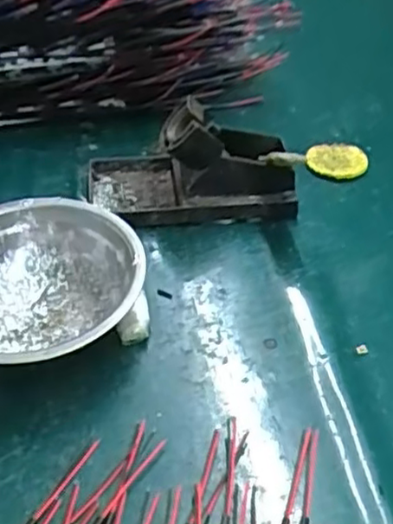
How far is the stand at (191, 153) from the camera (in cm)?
47.8
